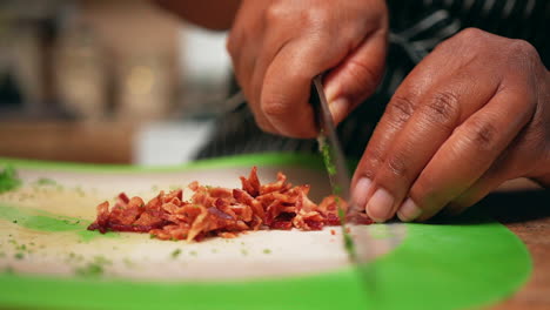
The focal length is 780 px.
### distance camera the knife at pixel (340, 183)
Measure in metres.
0.421 m

